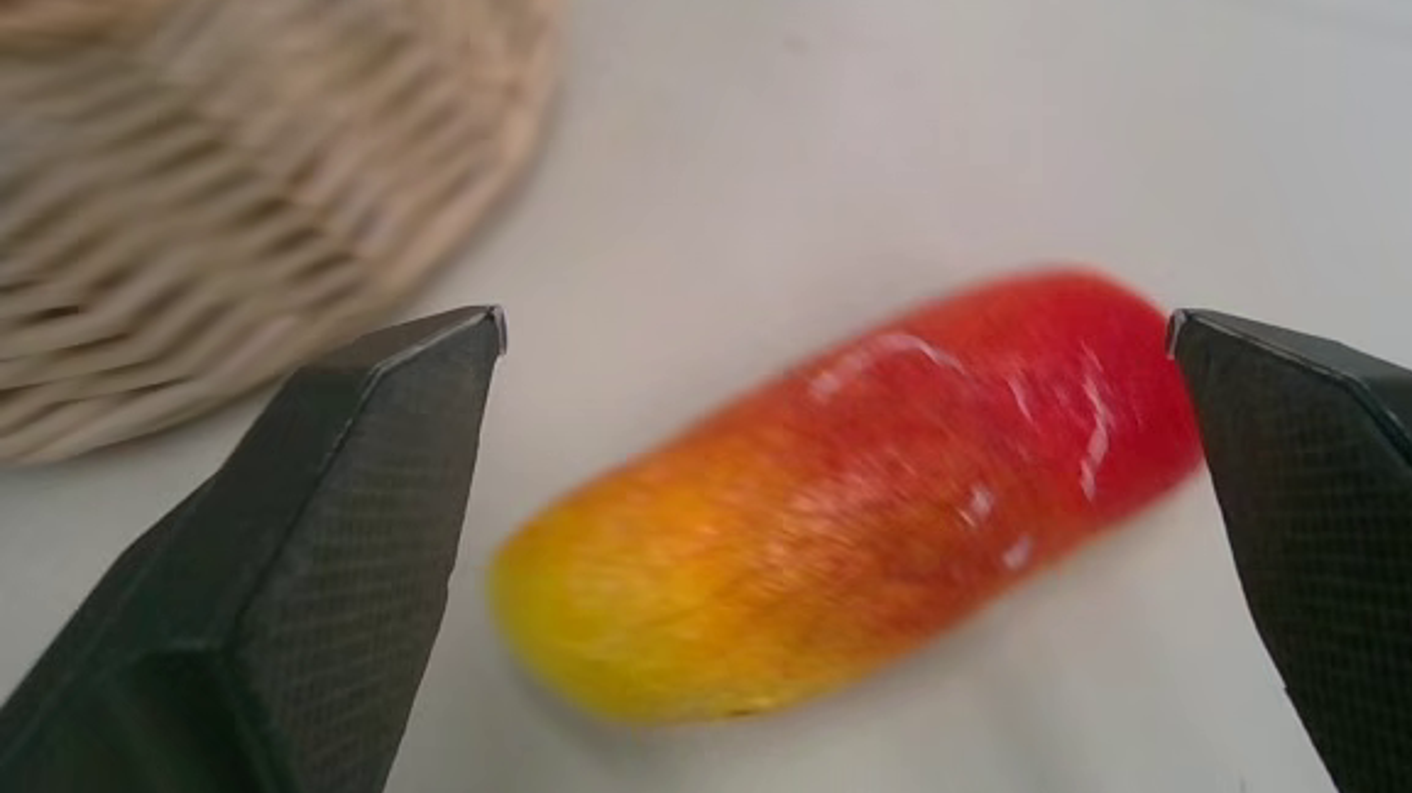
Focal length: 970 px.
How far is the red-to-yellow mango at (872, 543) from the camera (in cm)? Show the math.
Physical size ≈ 4.5 cm
Opposite edges: (780, 377), (925, 638)
Apparent size = √((925 - 780)² + (638 - 377)²) = 299 px
Distance = focal length × physical size / apparent size = 970 × 4.5 / 299 = 14.6 cm
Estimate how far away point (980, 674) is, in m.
0.16
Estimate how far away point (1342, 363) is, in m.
0.08
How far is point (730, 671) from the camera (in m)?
0.14
